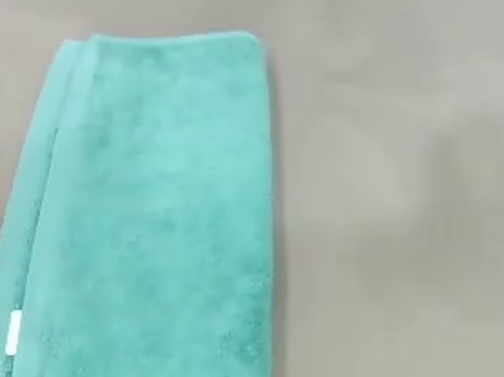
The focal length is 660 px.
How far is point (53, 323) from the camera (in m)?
0.41
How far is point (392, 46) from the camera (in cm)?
56.1
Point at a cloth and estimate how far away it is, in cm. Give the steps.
Location: (133, 269)
Edges: (2, 228), (270, 245)
Span in pixels = √((270 − 2)² + (245 − 228)²) = 269 px
Real span ≈ 18.6 cm
Distance = focal length × real span / span in pixels = 660 × 18.6 / 269 = 45.6 cm
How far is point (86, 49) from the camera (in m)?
0.53
